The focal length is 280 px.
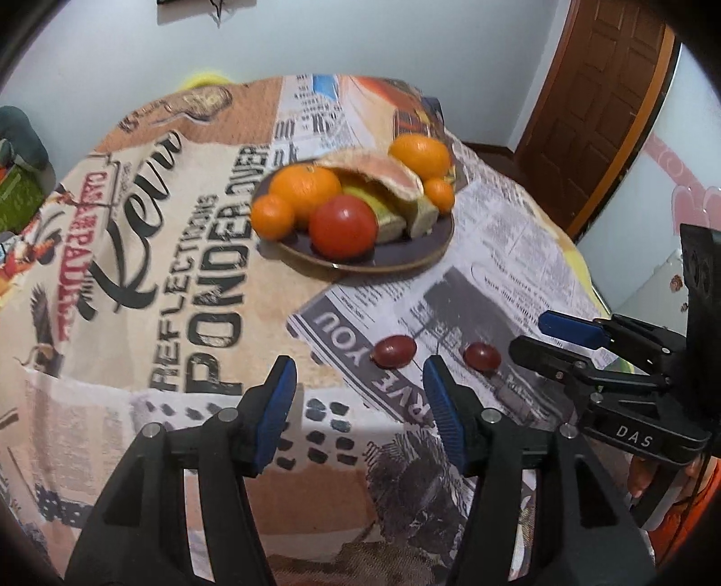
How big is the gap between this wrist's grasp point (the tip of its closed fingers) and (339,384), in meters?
0.04

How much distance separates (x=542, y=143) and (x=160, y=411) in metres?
2.30

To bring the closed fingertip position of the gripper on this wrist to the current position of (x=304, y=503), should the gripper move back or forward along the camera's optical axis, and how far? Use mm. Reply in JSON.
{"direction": "back", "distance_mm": 20}

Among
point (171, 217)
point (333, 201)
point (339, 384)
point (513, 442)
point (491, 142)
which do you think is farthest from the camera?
point (491, 142)

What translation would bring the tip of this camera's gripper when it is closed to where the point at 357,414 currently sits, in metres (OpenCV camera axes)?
(-0.002, 0.037, 0.020)

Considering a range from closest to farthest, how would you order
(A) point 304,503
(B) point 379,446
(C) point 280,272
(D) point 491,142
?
(A) point 304,503 < (B) point 379,446 < (C) point 280,272 < (D) point 491,142

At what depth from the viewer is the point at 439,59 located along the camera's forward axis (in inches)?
41.60

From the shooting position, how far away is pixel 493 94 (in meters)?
1.34

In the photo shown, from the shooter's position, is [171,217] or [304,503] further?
[171,217]

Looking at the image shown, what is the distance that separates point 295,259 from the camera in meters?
0.21

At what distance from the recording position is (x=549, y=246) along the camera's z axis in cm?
28.5

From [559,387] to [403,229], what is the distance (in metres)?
0.20

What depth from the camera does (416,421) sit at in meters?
0.15

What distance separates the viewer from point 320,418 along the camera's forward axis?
0.15 m

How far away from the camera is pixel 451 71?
3.750ft

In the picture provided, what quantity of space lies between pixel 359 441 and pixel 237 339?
100mm

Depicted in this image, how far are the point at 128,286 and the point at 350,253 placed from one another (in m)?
0.19

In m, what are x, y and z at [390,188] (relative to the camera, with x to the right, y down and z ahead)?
(0.022, -0.077, 0.199)

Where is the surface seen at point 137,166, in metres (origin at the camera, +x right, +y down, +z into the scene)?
(-0.271, -0.150, 0.227)

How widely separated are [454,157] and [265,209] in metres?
0.32

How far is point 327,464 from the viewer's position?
130mm

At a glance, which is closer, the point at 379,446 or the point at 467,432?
the point at 467,432

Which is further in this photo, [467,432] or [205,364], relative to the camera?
[205,364]

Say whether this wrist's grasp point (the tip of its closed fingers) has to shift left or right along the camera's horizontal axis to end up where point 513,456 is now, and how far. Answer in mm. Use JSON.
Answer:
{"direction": "right", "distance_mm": 41}

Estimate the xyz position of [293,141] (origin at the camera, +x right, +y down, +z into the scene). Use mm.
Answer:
(-95, -208, 339)

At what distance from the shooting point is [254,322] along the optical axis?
0.580 ft

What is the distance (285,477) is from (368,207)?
0.593 feet
